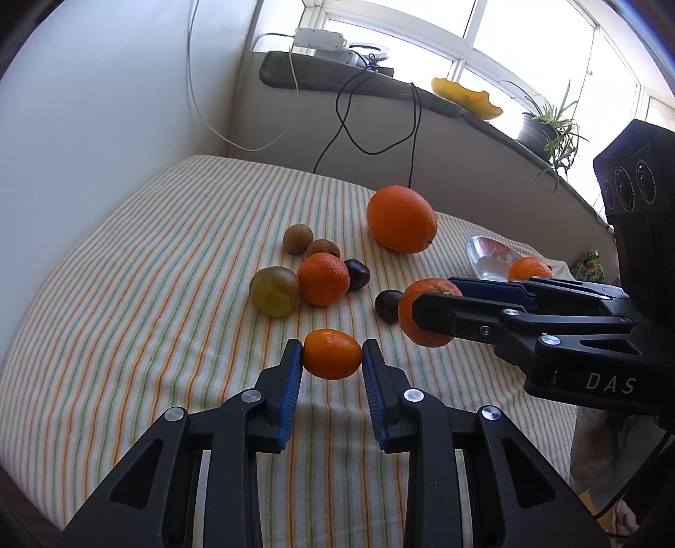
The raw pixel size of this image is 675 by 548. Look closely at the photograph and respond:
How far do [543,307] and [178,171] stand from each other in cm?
39.3

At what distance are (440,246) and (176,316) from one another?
0.28 meters

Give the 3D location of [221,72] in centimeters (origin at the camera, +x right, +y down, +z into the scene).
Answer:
(-19.4, -36.5, 31.5)

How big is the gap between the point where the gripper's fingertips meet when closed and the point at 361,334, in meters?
0.04

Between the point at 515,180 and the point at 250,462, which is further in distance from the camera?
the point at 515,180

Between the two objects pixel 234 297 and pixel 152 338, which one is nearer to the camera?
pixel 152 338

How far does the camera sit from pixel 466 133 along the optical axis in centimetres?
44.1

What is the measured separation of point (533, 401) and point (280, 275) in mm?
227

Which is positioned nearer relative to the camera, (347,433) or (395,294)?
(347,433)

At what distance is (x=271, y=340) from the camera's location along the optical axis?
15.0 cm

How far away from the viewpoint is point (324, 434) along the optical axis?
0.12 metres

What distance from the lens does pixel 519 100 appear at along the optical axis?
2.821ft

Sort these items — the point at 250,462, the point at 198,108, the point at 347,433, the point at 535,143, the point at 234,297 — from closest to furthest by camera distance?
the point at 250,462 → the point at 347,433 → the point at 234,297 → the point at 198,108 → the point at 535,143

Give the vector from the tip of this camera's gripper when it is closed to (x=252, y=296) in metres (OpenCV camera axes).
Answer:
(-0.049, -0.025, 0.023)

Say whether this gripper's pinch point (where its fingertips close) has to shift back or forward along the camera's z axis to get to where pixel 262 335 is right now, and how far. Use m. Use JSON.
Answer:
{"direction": "forward", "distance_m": 0.020}

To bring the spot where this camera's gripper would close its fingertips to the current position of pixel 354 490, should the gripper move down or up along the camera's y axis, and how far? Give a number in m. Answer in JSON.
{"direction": "down", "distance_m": 0.067}

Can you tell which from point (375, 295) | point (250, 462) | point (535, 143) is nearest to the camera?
point (250, 462)

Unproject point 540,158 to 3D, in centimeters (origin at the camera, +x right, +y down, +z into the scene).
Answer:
(53.3, -31.3, 44.8)

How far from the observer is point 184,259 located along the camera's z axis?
6.95 inches

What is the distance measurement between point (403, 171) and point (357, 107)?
0.568ft

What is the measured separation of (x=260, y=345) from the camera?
0.15 metres

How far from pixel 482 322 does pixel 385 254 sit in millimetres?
173

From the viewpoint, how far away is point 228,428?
5.8cm

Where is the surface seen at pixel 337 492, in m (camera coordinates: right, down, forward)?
(0.003, 0.100, 0.093)

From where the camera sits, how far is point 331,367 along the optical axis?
106mm

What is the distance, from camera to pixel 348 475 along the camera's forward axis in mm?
101

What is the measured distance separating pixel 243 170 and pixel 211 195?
8.2 centimetres
